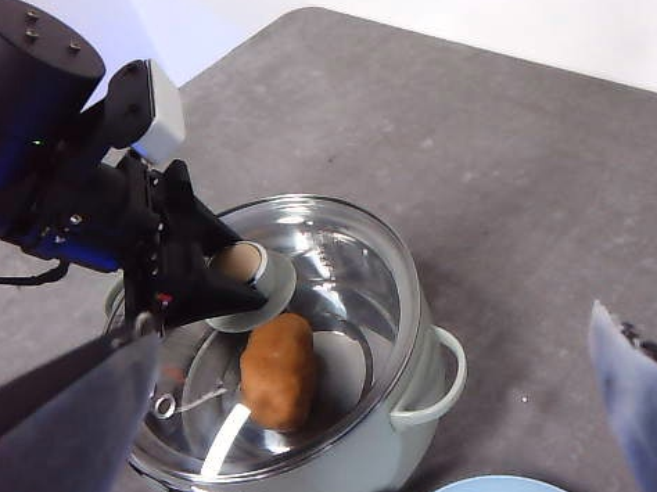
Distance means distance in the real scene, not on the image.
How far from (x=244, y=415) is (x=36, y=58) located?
0.341 meters

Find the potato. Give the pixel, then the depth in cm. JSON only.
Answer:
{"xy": [279, 369], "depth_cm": 47.0}

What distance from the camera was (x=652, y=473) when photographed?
107mm

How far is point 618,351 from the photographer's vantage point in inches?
4.56

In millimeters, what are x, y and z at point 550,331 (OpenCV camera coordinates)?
(199, 77, 550)

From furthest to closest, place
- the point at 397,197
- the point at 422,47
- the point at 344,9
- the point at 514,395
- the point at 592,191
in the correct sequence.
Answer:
1. the point at 344,9
2. the point at 422,47
3. the point at 397,197
4. the point at 592,191
5. the point at 514,395

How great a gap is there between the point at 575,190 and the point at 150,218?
46.0cm

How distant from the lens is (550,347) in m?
0.541

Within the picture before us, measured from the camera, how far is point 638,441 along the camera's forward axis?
0.364ft

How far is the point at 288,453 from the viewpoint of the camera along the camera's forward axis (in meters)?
0.392

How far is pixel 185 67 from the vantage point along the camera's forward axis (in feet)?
5.150

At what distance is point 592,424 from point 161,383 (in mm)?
338

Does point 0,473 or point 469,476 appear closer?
point 0,473

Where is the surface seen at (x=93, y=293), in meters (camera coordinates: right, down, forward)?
(-0.258, 0.051, 0.721)

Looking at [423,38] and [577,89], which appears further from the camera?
[423,38]

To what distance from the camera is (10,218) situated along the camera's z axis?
0.321 meters

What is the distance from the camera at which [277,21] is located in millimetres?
1054

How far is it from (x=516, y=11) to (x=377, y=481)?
0.616 metres
